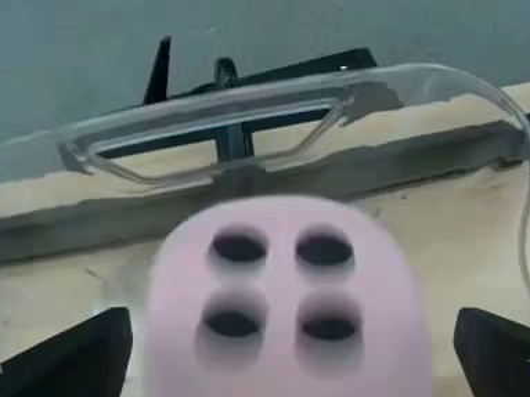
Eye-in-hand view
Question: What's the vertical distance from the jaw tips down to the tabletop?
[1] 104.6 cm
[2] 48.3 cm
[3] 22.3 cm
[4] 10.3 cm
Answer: [4]

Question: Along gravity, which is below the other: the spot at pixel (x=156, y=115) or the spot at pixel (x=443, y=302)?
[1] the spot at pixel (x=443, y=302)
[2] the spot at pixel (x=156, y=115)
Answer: [1]

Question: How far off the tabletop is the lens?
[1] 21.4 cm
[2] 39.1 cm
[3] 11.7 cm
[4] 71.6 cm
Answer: [1]

